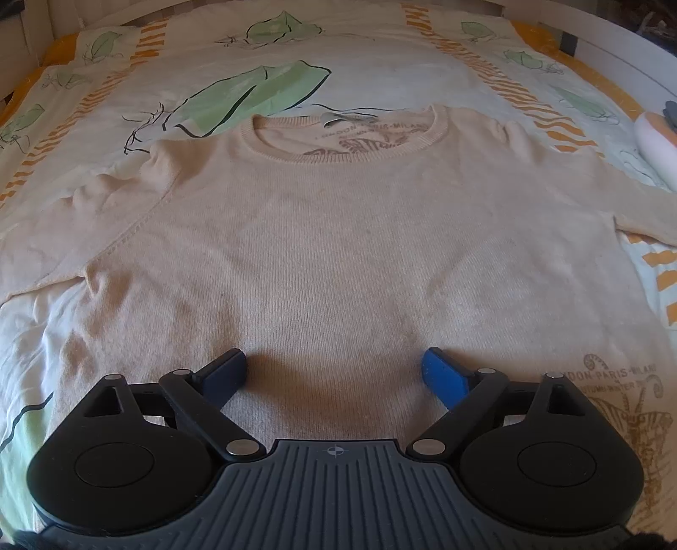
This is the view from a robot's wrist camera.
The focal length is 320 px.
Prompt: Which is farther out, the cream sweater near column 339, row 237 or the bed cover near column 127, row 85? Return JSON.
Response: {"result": "bed cover"}

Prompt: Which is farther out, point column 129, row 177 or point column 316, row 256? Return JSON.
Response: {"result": "point column 129, row 177"}

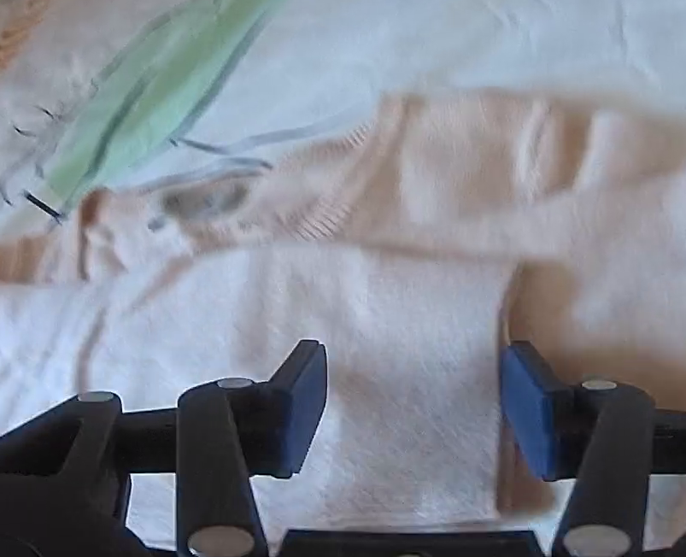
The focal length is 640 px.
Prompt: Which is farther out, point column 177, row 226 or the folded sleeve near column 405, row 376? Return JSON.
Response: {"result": "point column 177, row 226"}

